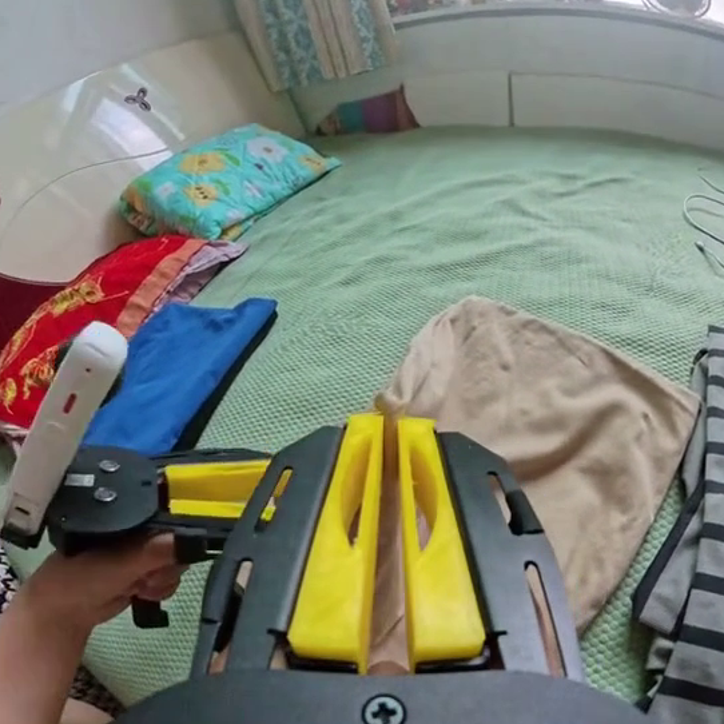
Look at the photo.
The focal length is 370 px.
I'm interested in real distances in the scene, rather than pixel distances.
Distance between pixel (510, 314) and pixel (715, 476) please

Around 20.6 centimeters.

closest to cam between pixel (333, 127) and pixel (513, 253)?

Pixel (513, 253).

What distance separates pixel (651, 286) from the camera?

Around 33.9 centimeters.

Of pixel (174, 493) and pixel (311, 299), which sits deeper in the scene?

Pixel (311, 299).

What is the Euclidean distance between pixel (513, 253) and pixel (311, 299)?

Around 25.7 centimeters.

